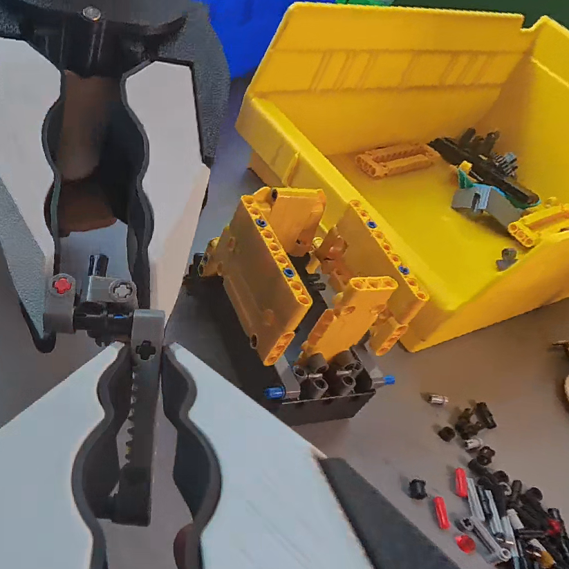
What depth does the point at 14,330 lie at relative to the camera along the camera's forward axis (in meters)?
0.26

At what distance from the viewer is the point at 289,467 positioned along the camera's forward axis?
9.2 cm

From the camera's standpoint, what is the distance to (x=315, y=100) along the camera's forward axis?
44.9 centimetres

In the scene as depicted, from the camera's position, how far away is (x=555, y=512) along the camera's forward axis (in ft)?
1.03

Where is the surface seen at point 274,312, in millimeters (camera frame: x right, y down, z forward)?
(-6, 14, 254)

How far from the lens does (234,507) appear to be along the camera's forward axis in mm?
80

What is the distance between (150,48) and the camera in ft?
0.69

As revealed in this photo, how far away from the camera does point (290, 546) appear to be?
75mm

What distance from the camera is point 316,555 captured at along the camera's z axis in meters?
0.07

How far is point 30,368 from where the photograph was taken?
24.3 cm
